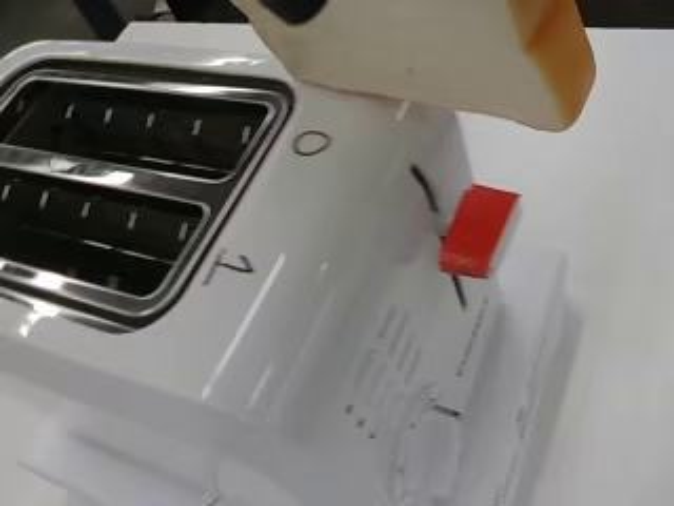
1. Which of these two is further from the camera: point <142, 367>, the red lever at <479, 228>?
Farther: the red lever at <479, 228>
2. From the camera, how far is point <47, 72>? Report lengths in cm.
The depth is 29.4 cm.
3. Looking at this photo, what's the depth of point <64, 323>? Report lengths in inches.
8.2 in from the camera.
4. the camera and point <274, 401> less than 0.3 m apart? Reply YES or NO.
YES
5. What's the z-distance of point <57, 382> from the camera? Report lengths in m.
It's 0.233 m away.
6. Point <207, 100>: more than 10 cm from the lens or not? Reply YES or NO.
YES
